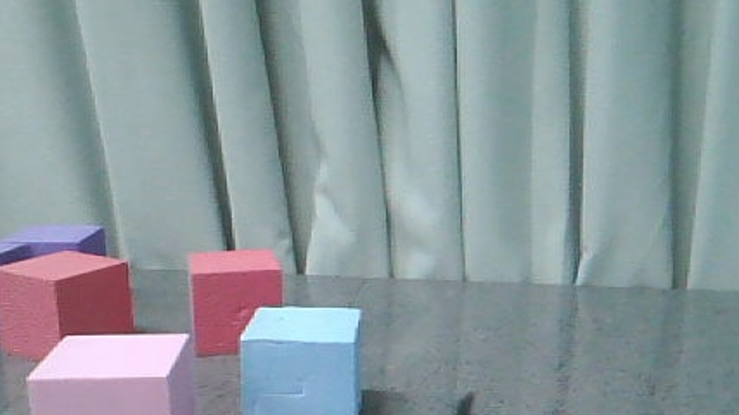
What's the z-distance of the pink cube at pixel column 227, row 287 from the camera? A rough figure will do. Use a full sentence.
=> The picture puts the pink cube at pixel column 227, row 287 at a depth of 58cm.
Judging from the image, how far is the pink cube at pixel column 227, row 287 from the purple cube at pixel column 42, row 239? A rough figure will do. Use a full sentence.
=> A string stretched from the pink cube at pixel column 227, row 287 to the purple cube at pixel column 42, row 239 would measure 18cm.
